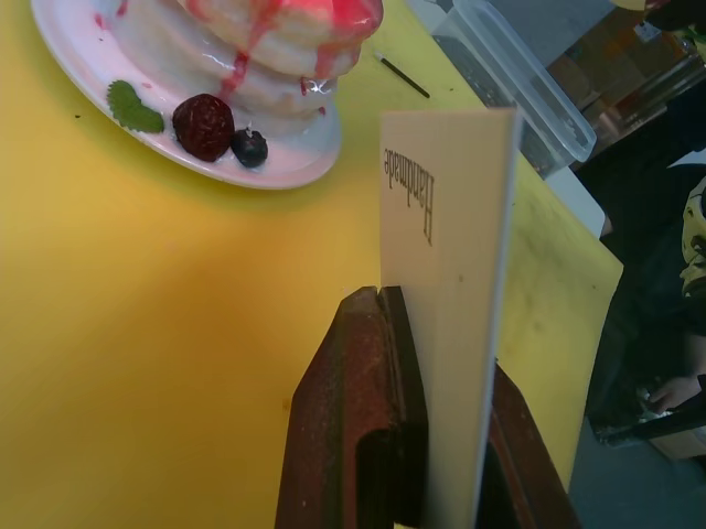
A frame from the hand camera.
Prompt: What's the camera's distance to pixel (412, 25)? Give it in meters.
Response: 0.413

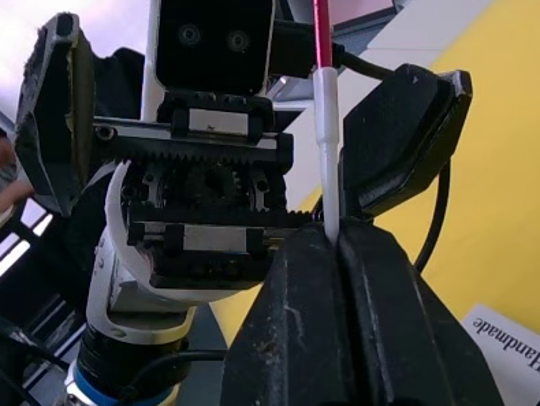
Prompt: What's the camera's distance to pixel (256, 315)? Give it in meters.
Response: 0.073

